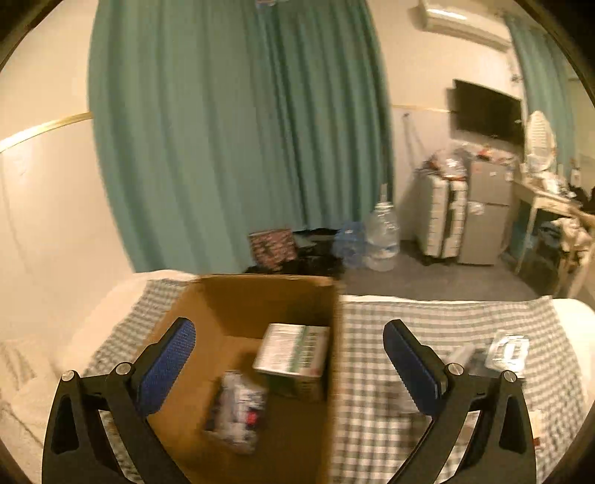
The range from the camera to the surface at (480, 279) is 117.8cm.
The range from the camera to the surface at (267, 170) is 157.2cm.
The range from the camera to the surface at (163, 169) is 71.5cm.
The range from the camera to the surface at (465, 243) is 124.8cm.
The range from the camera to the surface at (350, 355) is 30.7cm.
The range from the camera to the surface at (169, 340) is 8.2cm.
